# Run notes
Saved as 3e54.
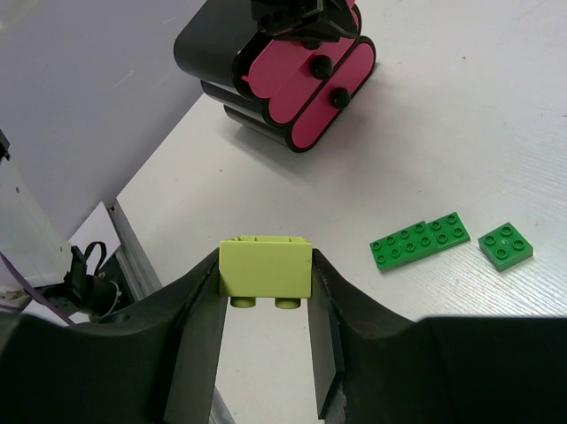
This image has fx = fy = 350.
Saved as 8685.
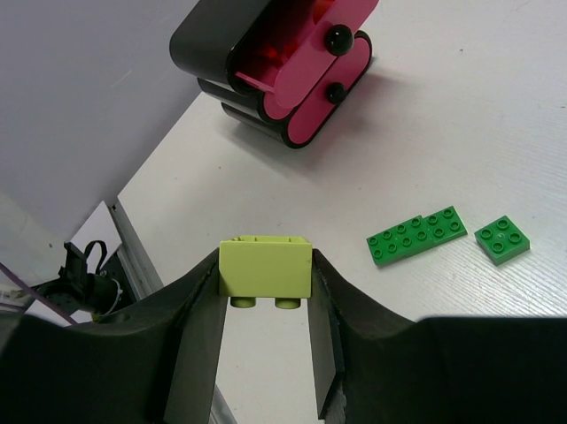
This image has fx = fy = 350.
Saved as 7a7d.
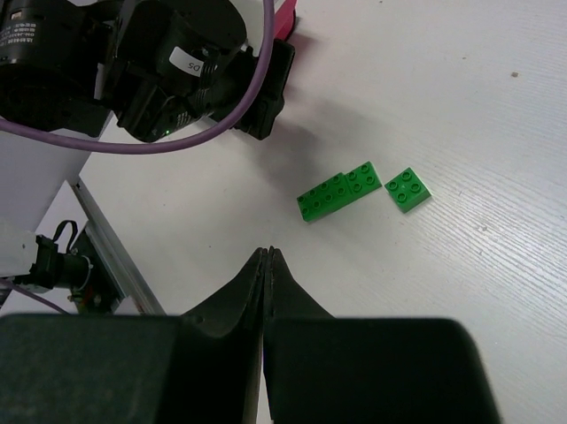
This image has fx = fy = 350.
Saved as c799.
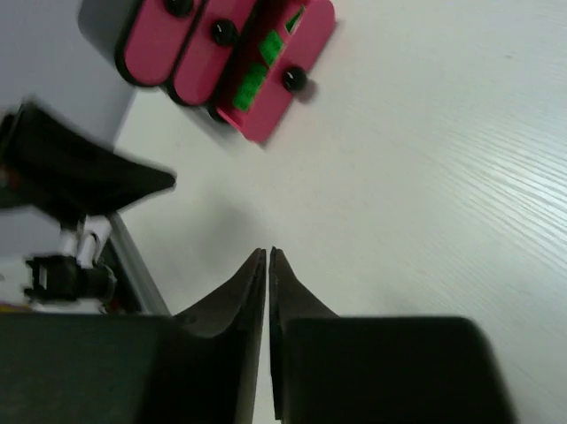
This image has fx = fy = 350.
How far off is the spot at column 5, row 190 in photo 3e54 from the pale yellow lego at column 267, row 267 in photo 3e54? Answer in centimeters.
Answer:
39
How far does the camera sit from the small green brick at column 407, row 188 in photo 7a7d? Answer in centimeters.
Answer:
35
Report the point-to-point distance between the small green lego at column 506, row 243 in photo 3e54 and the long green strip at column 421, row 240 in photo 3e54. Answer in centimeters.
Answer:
7
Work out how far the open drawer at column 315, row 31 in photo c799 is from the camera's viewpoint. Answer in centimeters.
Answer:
39
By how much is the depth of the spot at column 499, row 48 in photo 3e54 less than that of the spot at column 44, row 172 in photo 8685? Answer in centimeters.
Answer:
31
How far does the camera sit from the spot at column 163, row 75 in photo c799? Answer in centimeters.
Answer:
39
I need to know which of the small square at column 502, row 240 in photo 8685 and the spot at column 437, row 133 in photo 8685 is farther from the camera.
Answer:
spot at column 437, row 133 in photo 8685
